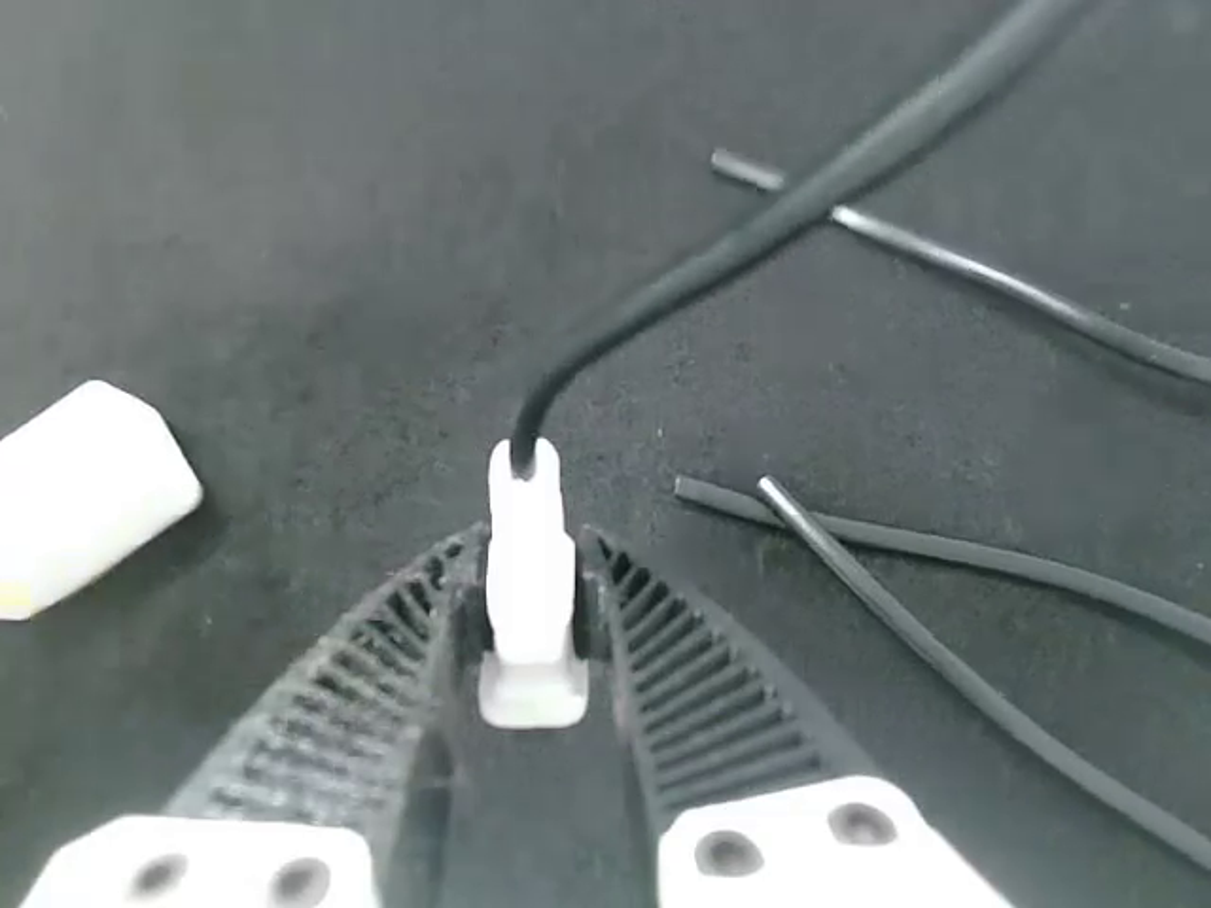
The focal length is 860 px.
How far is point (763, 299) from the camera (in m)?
0.20
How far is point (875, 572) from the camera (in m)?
0.17
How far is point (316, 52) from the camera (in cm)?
23.6
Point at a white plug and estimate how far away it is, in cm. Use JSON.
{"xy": [526, 634], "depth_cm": 12.1}
